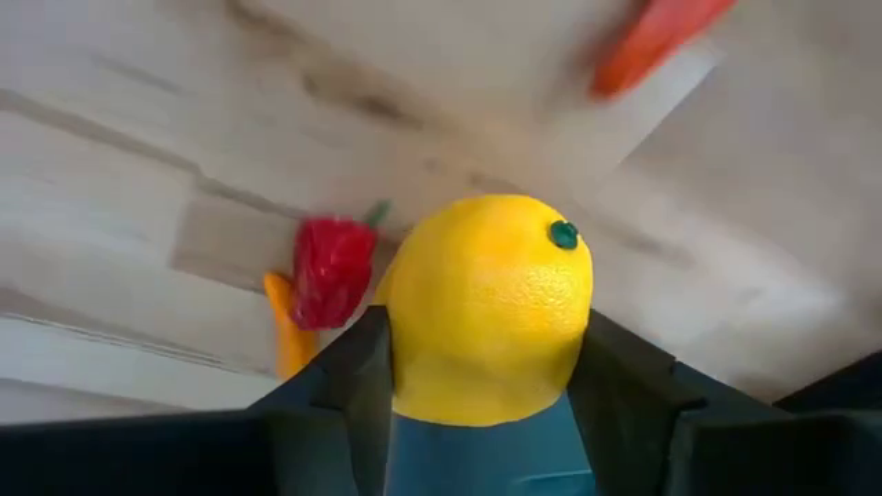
Input: How wide should I open the fingers to get around the yellow lemon-like fruit?
Output: About 0.042 metres.
Input: Give the depth of the red pepper @ (335, 240) relative to the camera.
Output: About 0.123 metres.
Input: Kindly provide the distance between the yellow lemon-like fruit @ (485, 290) and the red pepper @ (335, 240).
Output: About 0.053 metres.
